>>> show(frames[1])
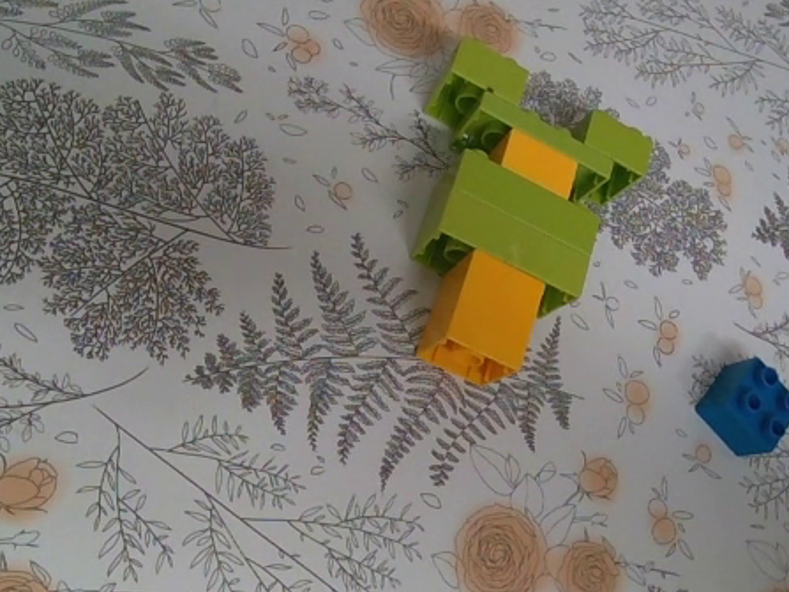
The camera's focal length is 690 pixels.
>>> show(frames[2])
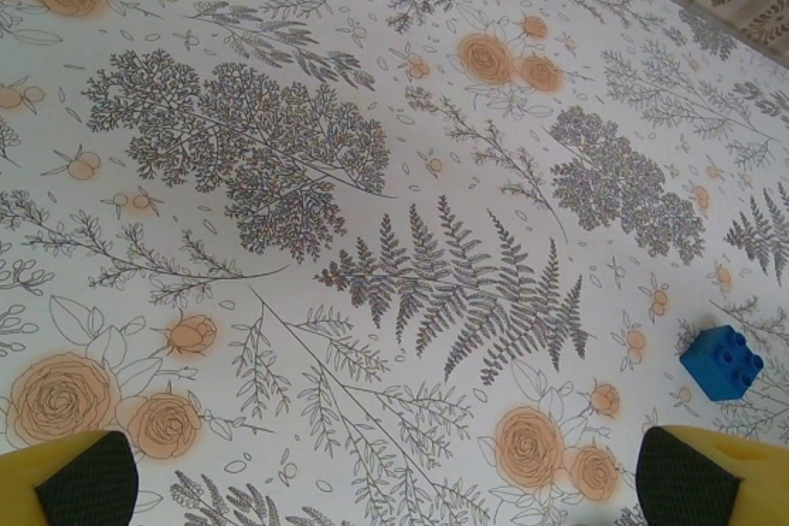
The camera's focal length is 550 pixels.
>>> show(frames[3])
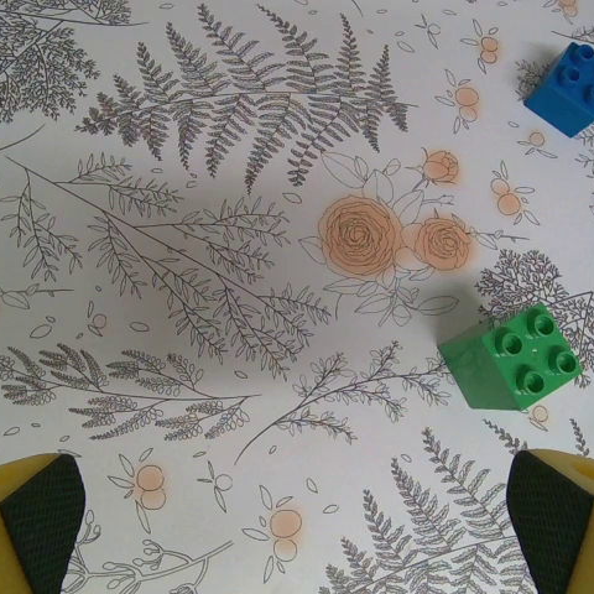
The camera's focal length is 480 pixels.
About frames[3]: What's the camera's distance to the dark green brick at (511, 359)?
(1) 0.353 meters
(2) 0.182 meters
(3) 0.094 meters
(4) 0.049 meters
(2) 0.182 meters
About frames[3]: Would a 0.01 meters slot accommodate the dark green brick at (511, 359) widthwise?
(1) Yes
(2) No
(2) No
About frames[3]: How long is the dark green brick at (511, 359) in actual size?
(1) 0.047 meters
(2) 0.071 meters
(1) 0.047 meters
